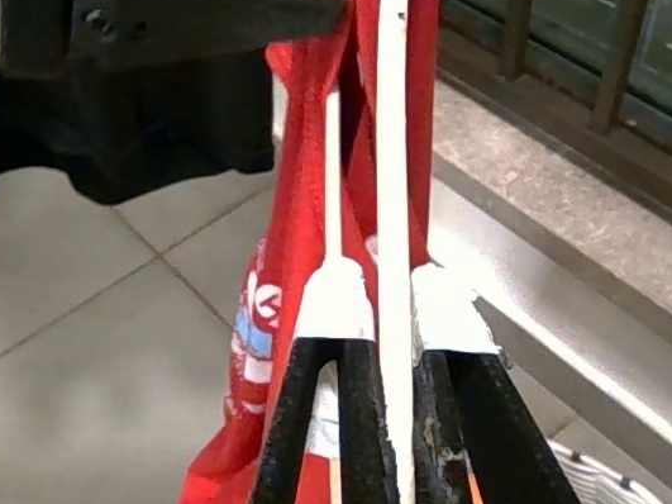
Estimate the distance from the camera to point 60,269. (in meters) Tell me briefly. -> 1.269 meters from the camera.
Compute the norm of the vector from point 497,293 to point 60,269. (in meters) Tell me briefly. -> Estimated: 0.673 meters.
For the log: distance between point 113,472 and point 582,275 (meters)? Answer in a sentence. -> They're about 0.625 meters apart.
Out of point 234,223 and point 497,293, which is closer in? Answer in a sentence. -> That's point 497,293.
